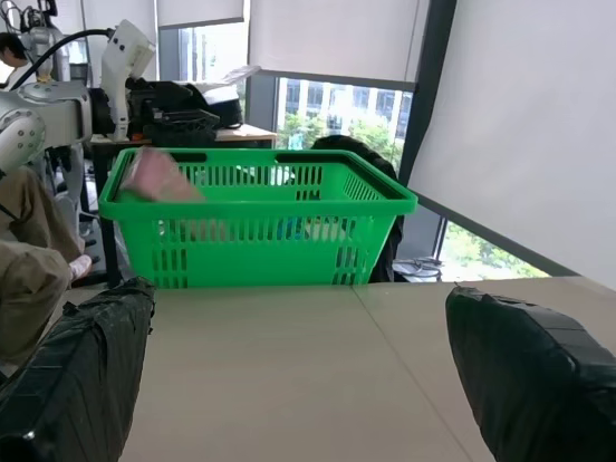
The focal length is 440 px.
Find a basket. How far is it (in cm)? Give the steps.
Position in the image: (327, 228)
Edge pixels: (106, 217), (394, 220)
Apparent size = √((394 − 106)² + (220 − 217)²) = 288 px
Real size ≈ 36.7 cm
Distance from the camera = focal length × real size / apparent size = 440 × 36.7 / 288 = 56.1 cm
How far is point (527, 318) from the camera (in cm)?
7.6
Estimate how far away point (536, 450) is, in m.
0.070
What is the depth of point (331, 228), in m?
0.583
